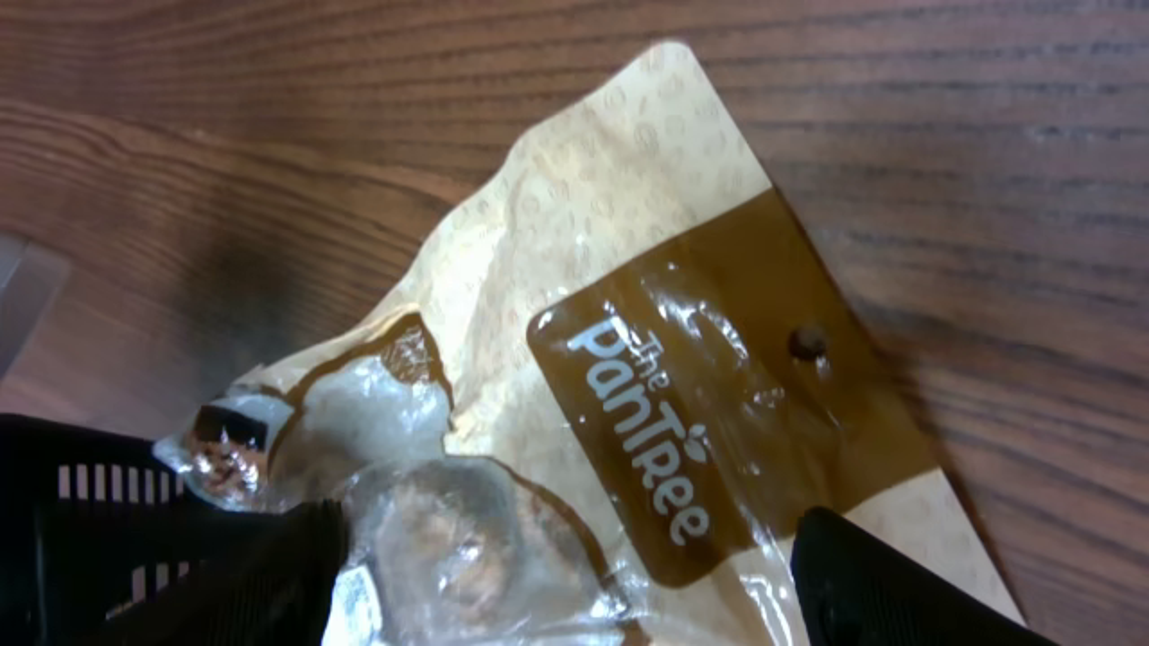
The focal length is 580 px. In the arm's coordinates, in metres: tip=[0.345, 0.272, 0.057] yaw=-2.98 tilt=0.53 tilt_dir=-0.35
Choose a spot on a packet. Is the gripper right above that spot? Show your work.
Packet: at (607, 359)
Where the gripper would land: (665, 435)
Gap right in the picture: about -0.015 m
Gap up in the picture: about 0.017 m
Picture right, in the arm's axes = (cos(yaw), sin(yaw)) = (cos(-2.98), sin(-2.98)) = (-0.987, -0.161)
Picture up, in the arm's axes = (-sin(yaw), cos(yaw)) = (0.161, -0.987)
Move = gap right * picture right + gap up * picture up = -0.015 * (-0.987, -0.161) + 0.017 * (0.161, -0.987) = (0.018, -0.014) m
Goal = tip + move = (0.345, 0.272) + (0.018, -0.014) = (0.363, 0.258) m
Length of the move = sqrt(0.018^2 + (-0.014)^2) = 0.023 m
Lined up (within 0.02 m)? 0.023 >= 0.02, so no
